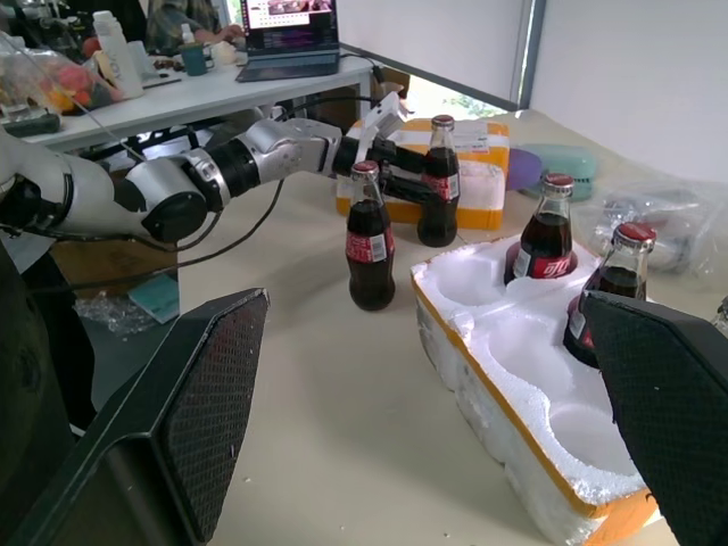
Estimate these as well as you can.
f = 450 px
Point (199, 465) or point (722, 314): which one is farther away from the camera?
point (722, 314)
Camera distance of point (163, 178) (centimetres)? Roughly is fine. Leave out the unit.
44
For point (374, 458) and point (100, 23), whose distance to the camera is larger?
point (100, 23)
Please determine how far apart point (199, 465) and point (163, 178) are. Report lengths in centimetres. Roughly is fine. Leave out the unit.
43
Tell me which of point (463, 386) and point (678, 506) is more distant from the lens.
point (463, 386)
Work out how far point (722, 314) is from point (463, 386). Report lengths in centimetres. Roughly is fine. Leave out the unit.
19
